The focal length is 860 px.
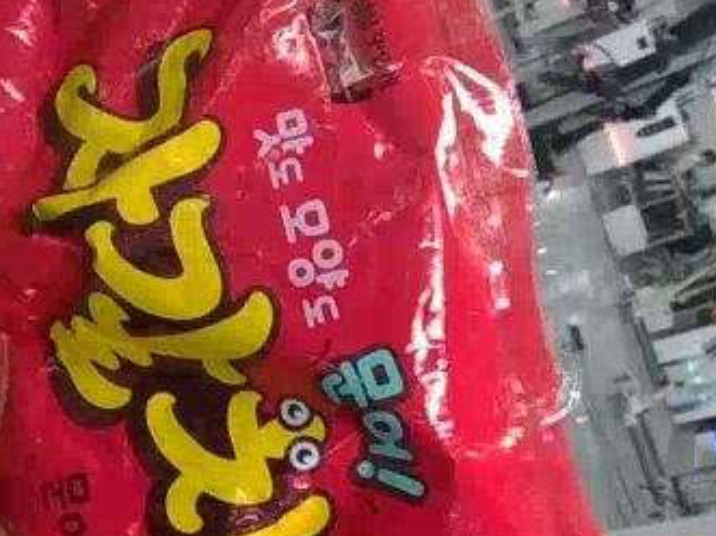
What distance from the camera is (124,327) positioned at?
0.525 feet

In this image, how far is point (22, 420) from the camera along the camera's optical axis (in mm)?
160

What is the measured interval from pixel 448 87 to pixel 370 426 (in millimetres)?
68

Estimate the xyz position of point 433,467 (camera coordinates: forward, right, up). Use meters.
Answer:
(0.161, 0.014, -0.038)

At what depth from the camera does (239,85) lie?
0.168 metres

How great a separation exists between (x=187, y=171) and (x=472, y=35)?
62 millimetres

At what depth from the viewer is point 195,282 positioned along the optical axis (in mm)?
159

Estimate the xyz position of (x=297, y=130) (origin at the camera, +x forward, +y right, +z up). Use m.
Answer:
(0.169, -0.012, 0.027)

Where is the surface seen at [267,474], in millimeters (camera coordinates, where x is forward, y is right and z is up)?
(162, -18, -40)

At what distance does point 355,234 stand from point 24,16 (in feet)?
0.275

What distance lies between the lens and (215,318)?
0.159 m

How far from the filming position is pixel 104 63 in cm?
17.5

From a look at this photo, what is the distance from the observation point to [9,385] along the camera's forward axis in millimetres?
162

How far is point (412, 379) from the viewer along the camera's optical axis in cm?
16.2

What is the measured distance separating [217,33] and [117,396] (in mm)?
75

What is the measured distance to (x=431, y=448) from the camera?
0.524 ft

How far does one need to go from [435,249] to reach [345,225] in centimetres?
1.9

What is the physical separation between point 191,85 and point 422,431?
8.1 cm
